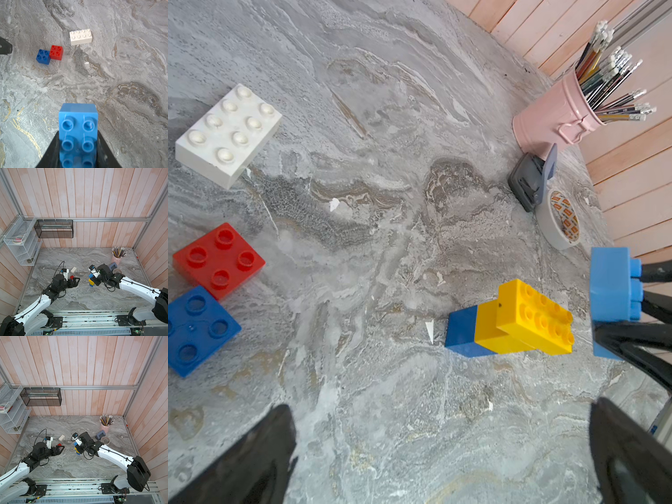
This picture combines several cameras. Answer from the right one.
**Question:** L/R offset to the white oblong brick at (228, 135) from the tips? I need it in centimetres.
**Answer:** Looks like 13.7 centimeters to the left.

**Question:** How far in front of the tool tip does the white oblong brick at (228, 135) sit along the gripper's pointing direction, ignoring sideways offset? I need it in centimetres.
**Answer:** The white oblong brick at (228, 135): 13.9 centimeters.

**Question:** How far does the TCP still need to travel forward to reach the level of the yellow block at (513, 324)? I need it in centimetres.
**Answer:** 9.5 centimeters or so.

